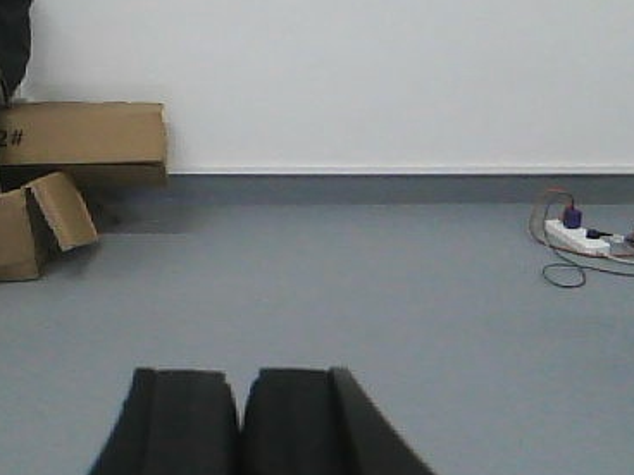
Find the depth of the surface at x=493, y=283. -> About 2.271m.
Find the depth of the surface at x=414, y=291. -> About 2.211m.
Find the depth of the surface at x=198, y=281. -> About 2.214m.
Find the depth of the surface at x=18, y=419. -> About 1.633m.
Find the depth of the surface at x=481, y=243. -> About 2.503m.
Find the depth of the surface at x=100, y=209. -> About 2.607m.
